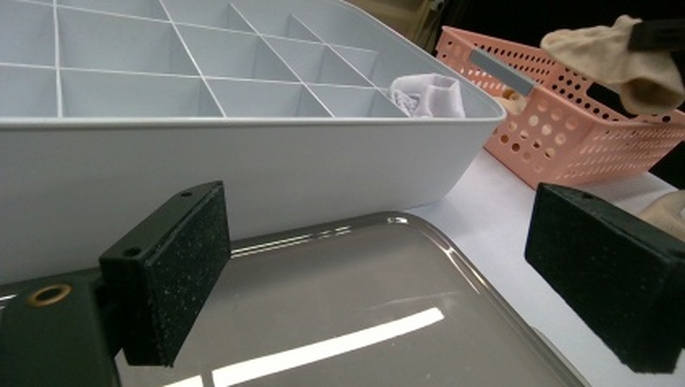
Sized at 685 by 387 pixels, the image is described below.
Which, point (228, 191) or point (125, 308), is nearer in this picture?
point (125, 308)

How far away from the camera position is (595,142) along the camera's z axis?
308mm

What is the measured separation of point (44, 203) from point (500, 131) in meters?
0.363

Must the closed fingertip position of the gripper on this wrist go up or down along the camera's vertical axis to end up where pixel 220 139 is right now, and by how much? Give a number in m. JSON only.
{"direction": "up", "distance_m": 0.027}

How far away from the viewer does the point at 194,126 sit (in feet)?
0.386

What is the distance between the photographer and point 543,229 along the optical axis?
9.2 cm

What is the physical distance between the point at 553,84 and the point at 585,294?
594 millimetres

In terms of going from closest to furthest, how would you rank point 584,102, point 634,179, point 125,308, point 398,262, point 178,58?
point 125,308
point 398,262
point 178,58
point 634,179
point 584,102

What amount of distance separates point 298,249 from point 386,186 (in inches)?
2.53

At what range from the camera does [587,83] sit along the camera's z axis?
1.716 feet

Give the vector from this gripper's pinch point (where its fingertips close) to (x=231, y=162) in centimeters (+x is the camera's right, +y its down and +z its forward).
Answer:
(-5.3, -2.0, 2.4)

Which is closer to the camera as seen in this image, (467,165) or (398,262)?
(398,262)

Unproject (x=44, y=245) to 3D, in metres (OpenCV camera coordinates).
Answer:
(-0.105, 0.018, 0.123)

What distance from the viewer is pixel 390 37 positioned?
1.059 feet

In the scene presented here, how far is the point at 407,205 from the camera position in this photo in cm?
24.3

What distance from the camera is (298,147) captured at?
14.9cm

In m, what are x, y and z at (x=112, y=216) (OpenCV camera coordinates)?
(-0.085, 0.009, 0.128)

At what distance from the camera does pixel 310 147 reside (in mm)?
152

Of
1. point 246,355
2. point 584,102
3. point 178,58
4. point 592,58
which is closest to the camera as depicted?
point 246,355

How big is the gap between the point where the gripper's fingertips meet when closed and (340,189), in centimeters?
7.5

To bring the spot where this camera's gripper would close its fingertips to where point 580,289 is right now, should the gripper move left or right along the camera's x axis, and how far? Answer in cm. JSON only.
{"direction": "right", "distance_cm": 4.5}

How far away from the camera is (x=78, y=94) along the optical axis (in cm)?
16.3

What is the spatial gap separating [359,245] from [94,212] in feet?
0.419

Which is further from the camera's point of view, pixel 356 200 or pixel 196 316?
pixel 356 200

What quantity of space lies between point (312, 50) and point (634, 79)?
31.3 centimetres

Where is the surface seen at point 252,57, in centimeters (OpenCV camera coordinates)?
(-7.0, -10.7, 27.4)

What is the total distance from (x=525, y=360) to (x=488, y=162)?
22.1cm
